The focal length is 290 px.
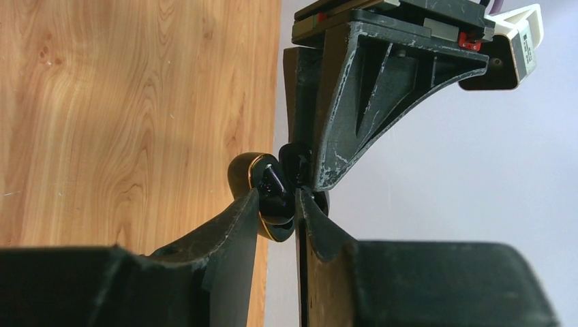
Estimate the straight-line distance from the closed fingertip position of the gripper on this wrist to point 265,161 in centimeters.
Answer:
1.9

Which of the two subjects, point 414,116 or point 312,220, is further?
point 414,116

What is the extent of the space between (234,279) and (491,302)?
70 millimetres

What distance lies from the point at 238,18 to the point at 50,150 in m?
0.37

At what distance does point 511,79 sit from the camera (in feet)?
0.62

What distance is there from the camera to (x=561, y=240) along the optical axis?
1.431 ft

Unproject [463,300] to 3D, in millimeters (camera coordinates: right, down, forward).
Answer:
(18, 14, 30)

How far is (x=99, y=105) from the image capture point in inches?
10.56

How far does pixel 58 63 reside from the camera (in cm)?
23.7

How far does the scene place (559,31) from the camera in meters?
0.47

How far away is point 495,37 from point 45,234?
1.144ft

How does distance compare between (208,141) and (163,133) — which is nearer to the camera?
(163,133)

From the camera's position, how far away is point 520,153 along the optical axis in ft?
1.53

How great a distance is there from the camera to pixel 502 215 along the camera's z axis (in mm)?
466

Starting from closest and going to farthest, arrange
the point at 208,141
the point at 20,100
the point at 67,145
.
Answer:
the point at 20,100 < the point at 67,145 < the point at 208,141

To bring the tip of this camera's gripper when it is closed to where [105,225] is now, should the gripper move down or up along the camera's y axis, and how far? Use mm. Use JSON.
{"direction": "down", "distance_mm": 43}

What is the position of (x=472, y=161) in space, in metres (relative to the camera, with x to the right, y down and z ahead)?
(0.315, 0.000, 0.490)

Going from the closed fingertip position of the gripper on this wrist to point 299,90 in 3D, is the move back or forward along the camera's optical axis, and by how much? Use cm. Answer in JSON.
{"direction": "forward", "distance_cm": 2.0}

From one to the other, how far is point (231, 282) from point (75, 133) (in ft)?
0.80

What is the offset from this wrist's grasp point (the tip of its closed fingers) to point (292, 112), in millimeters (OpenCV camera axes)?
(10, -47, 24)

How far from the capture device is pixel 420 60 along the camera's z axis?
0.16m

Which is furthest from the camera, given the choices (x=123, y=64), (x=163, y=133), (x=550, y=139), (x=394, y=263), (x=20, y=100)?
(x=550, y=139)

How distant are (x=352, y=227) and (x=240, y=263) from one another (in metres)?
0.48

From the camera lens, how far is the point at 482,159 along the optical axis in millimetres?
485

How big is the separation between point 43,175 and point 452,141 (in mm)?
555

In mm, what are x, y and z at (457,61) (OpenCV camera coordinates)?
(96, -56, 162)
